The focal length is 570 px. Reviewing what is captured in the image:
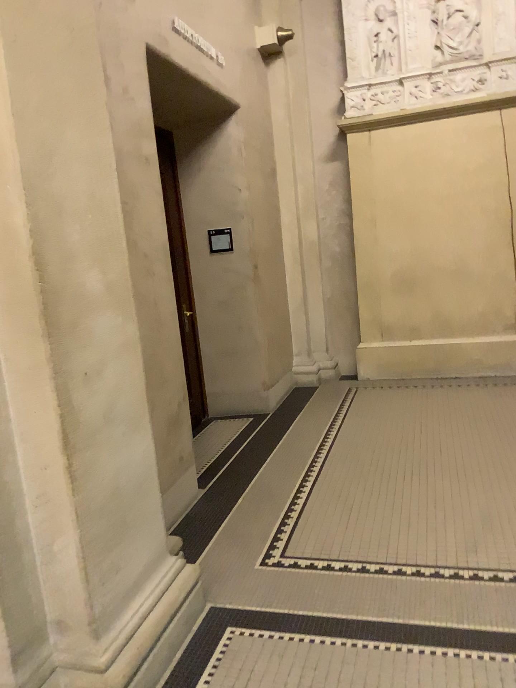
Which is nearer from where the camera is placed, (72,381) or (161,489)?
(72,381)

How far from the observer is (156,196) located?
3.32 meters

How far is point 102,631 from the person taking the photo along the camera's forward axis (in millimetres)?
1921

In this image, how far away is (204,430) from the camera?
4.80 m

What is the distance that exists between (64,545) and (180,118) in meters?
3.69

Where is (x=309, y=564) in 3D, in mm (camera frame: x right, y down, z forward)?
(235, 1045, 2686)

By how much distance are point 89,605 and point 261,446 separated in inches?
101

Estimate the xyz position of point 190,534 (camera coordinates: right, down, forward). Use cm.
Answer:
(-36, 103, 304)

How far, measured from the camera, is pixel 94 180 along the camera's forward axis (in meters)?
1.98

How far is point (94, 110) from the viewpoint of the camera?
6.59 feet

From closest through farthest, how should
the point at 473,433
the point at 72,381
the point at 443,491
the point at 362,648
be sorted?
the point at 72,381 < the point at 362,648 < the point at 443,491 < the point at 473,433

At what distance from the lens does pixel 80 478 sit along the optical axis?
1827mm

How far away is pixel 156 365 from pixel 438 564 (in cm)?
172

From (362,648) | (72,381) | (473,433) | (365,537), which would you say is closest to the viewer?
(72,381)

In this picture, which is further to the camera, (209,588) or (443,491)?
(443,491)

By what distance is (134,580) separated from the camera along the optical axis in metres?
2.12

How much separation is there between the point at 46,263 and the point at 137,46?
1.97m

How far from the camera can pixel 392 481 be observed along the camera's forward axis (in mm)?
3494

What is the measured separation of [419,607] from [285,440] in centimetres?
219

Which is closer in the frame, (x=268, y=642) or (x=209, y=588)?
(x=268, y=642)

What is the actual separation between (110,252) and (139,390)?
54cm

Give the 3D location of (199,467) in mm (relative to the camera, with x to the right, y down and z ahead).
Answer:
(-413, 863, 3928)

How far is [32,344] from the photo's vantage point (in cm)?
172
